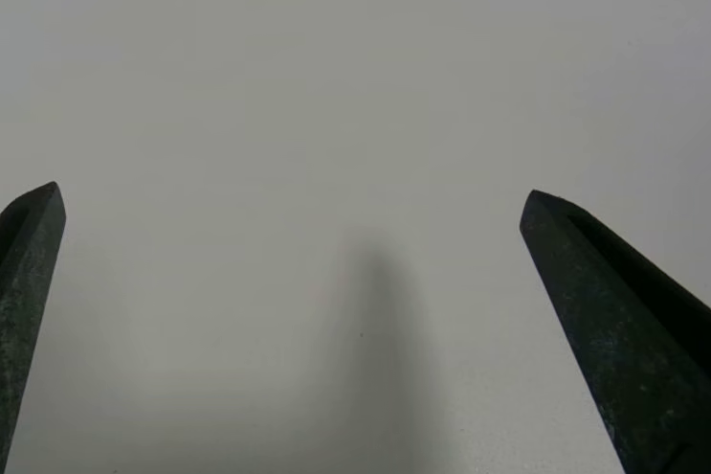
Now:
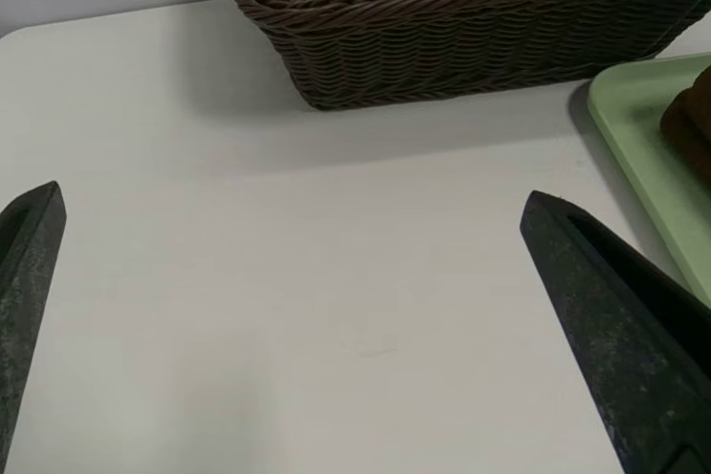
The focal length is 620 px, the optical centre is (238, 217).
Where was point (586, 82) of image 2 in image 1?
out of view
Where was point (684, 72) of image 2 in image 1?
out of view
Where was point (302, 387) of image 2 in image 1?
out of view
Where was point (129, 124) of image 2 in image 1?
out of view
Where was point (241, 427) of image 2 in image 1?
out of view
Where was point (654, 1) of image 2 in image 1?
out of view
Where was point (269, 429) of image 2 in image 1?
out of view
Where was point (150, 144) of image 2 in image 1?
out of view
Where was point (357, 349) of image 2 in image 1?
out of view
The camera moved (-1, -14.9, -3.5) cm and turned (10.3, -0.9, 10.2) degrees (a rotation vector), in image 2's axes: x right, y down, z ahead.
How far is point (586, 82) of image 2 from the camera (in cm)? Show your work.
Match in image 1: out of view, so can't triangulate
Estimated depth ~ 39.5 cm
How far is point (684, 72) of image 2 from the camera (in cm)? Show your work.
Match in image 1: out of view, so can't triangulate
Estimated depth ~ 37.7 cm
